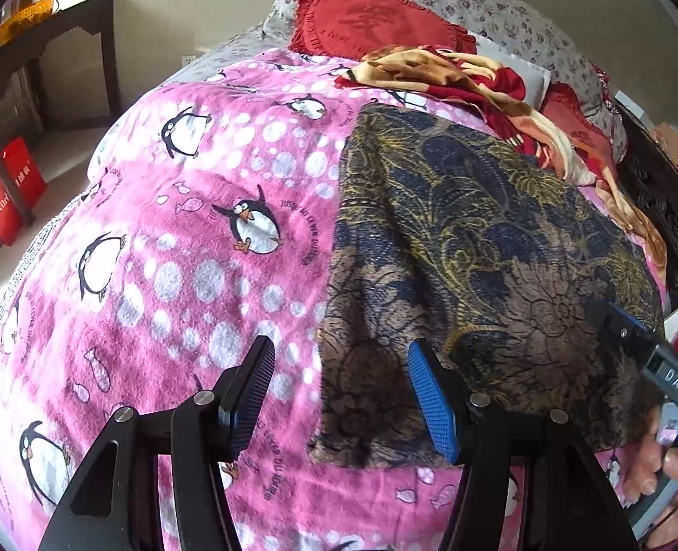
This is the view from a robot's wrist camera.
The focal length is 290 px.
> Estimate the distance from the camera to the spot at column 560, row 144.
Roughly 0.260 metres.
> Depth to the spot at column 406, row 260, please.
Depth: 0.159 metres.
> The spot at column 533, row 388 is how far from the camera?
I'd estimate 0.153 metres.
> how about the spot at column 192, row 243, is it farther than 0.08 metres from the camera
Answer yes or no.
yes
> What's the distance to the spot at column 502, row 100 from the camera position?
It's roughly 0.268 metres from the lens.
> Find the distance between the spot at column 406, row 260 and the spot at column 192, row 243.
approx 0.126 metres
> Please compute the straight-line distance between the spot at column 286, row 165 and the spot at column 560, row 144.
Just about 0.342 metres.
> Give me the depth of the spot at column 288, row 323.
Its depth is about 0.159 metres.
